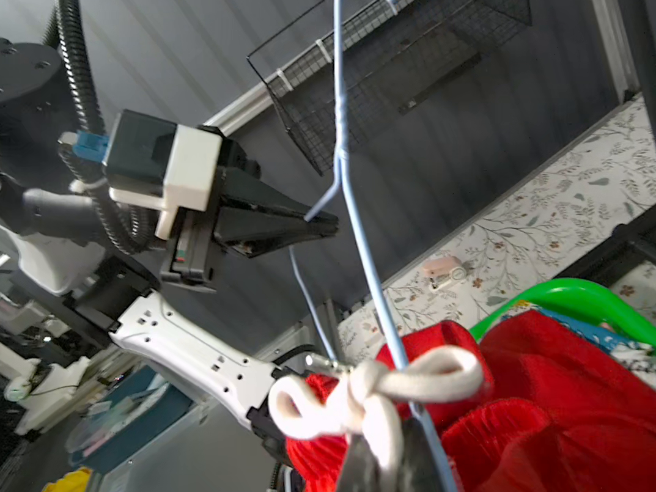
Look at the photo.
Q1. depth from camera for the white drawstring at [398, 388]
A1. It's 0.092 m away.

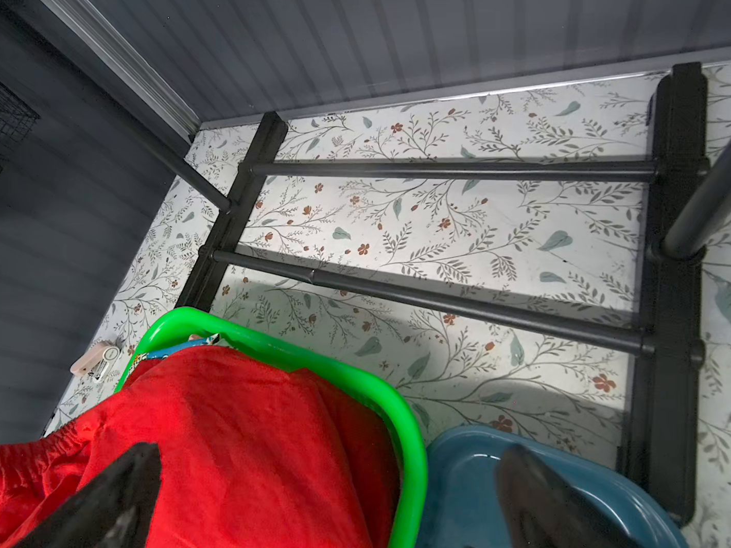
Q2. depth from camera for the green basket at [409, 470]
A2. It's 0.258 m away.

